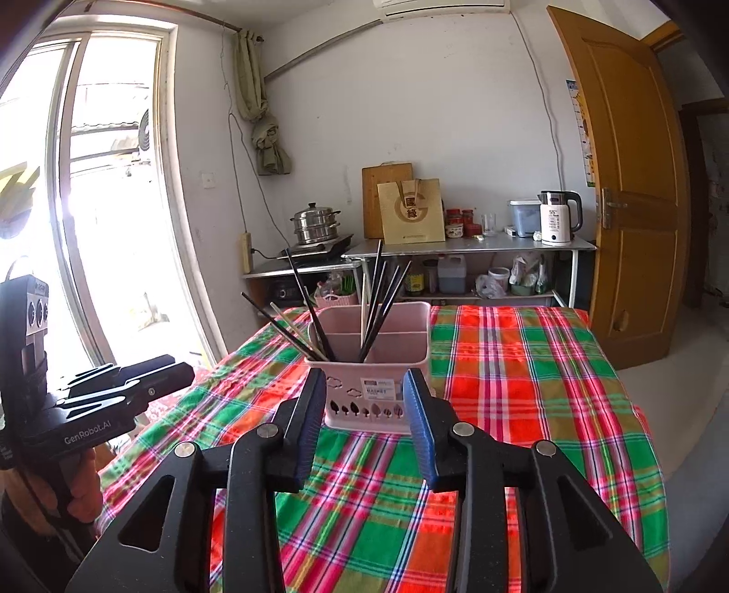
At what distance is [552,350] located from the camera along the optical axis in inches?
16.29

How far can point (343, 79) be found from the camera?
4.428 ft

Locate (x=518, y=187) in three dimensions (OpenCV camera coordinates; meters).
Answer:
(0.883, -0.669, 1.308)

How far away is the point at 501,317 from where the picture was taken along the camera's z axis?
0.556 metres

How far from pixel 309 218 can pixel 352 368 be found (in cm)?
129.8

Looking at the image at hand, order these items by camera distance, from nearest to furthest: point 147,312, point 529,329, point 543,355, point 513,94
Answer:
1. point 543,355
2. point 529,329
3. point 513,94
4. point 147,312

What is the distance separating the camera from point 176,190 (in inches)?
44.32

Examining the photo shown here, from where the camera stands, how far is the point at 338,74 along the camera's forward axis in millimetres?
1340

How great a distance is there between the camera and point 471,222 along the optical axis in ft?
4.718

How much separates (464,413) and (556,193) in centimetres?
109.0

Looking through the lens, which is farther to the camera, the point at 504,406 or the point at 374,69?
the point at 374,69

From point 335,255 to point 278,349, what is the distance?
91.0 cm

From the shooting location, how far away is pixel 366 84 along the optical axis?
1332 mm

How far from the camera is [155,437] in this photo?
1.122 feet

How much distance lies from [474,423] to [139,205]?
3466 mm

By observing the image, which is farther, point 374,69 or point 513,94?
point 374,69

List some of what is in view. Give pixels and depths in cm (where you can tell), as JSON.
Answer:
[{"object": "steamer pot", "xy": [316, 224], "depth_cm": 146.1}, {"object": "electric kettle", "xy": [558, 216], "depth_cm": 92.7}, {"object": "cutting board", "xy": [371, 199]}, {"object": "plaid-clothed table", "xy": [523, 365], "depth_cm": 39.9}]

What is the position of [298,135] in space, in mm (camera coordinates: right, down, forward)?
(-424, -1135, 1589)
